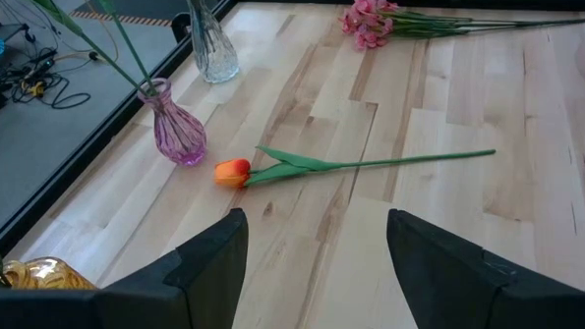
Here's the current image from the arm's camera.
Camera distance of the spot at pixel (361, 312)? Say it as you would aloud.
eleven inches
Camera distance of the spot at pixel (466, 59)? Say it as you would aloud.
nineteen inches
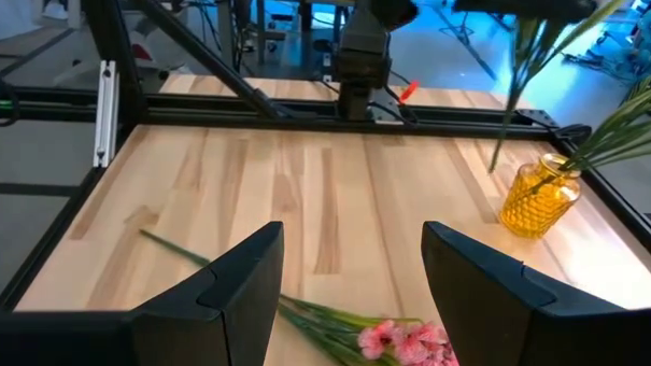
Camera distance of the spot at pixel (405, 213)? Say it as you would aloud.
eighteen inches
Camera distance of the spot at pixel (13, 217)? Say it as you would aloud.
sixteen inches
